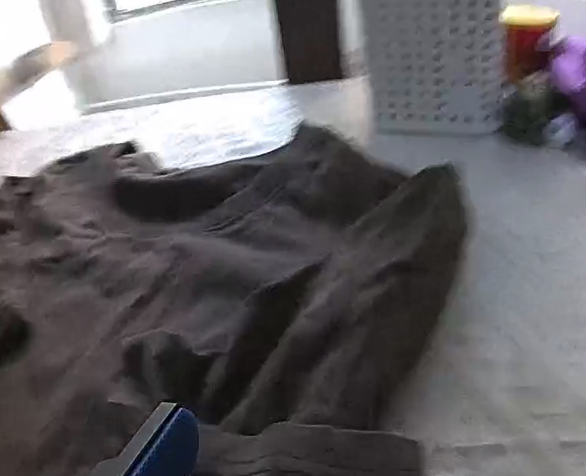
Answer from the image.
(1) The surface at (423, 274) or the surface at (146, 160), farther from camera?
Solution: the surface at (146, 160)
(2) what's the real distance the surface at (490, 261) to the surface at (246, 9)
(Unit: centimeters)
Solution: 177.5 cm
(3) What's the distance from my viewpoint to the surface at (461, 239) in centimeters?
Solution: 20.5 cm
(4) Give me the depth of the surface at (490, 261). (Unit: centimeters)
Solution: 22.3 cm
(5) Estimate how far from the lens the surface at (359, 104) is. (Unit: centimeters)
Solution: 37.7 cm
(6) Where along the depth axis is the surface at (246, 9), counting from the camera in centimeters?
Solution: 172.9 cm
